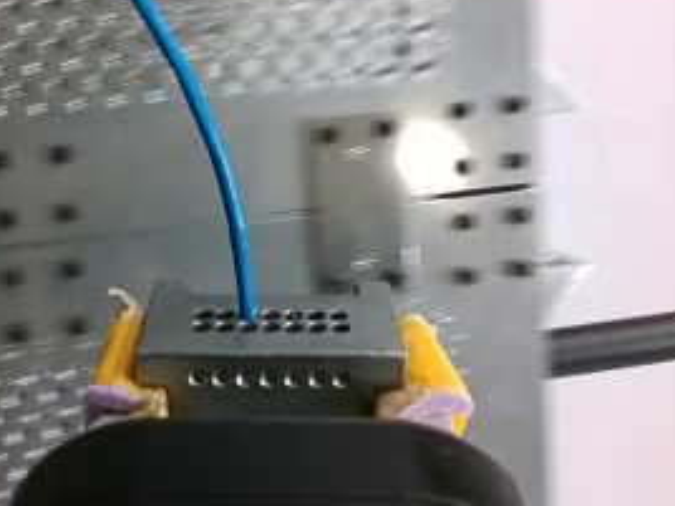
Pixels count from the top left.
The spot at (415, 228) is 0.0 inches above the table.
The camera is 15.8 inches above the table.
